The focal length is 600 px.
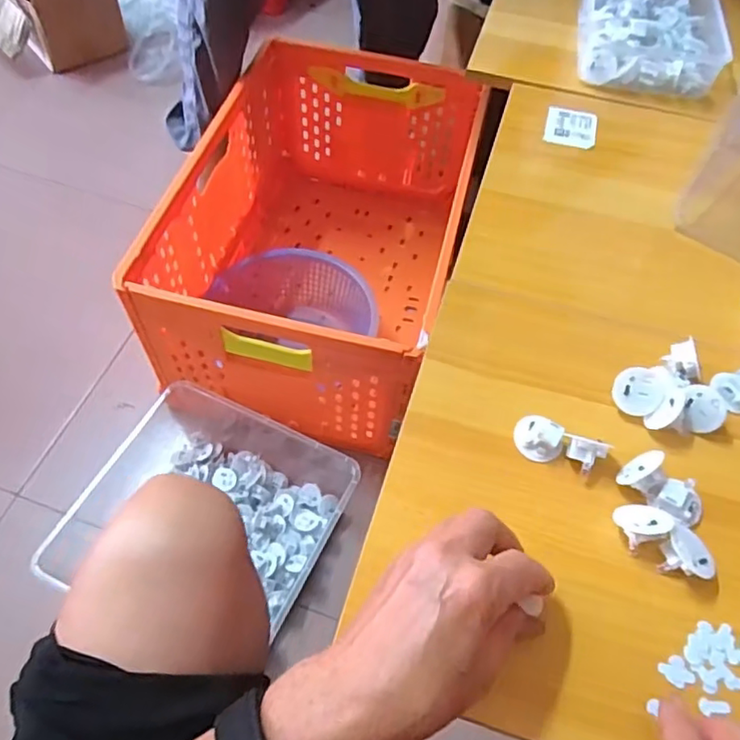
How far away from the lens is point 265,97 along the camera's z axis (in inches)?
41.47

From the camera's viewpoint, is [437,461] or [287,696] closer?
[287,696]

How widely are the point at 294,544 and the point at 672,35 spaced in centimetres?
76.3

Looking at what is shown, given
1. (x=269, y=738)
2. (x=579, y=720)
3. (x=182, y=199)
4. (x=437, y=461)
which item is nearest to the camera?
(x=269, y=738)

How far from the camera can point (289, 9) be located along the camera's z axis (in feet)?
5.33

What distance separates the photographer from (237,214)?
1.07 m

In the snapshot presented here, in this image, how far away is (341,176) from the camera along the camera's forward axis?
1.25 metres

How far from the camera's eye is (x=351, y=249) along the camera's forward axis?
3.872 ft

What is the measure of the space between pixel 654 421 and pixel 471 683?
0.749 feet

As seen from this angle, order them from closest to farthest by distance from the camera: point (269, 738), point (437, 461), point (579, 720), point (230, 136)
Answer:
1. point (269, 738)
2. point (579, 720)
3. point (437, 461)
4. point (230, 136)

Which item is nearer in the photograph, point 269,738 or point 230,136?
point 269,738

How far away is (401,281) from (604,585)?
2.708 feet

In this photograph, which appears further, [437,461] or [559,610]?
[437,461]

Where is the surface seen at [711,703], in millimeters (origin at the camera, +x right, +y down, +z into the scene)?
(187, 182, 330)

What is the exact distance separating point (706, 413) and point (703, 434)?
1.6 cm

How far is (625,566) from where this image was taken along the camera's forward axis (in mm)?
377

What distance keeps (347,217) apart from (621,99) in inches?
25.71

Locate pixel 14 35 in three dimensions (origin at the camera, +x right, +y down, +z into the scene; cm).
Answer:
(-80.5, -75.8, 137.0)

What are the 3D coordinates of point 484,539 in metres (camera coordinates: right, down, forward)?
(0.061, 0.090, 0.320)

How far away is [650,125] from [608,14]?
0.428ft

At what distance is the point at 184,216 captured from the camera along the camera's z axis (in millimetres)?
857

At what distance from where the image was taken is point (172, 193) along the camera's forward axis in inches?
32.41

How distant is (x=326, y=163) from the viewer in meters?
1.23
